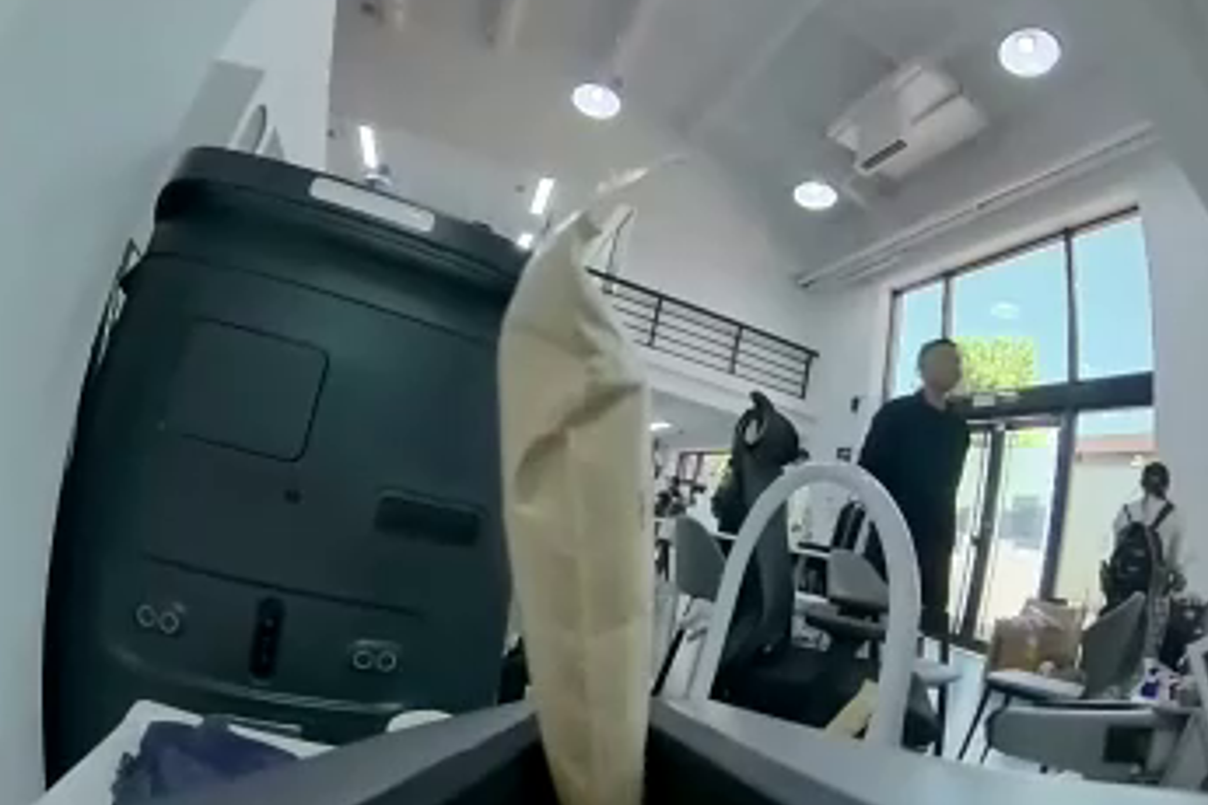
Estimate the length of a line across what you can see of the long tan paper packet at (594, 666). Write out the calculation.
Real size ≈ 1.9 cm
Edges: (530, 669), (649, 665)
Apparent size = √((649 − 530)² + (669 − 665)²) = 119 px
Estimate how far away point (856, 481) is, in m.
0.287
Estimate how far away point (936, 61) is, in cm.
371.6
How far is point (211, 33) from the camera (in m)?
0.379
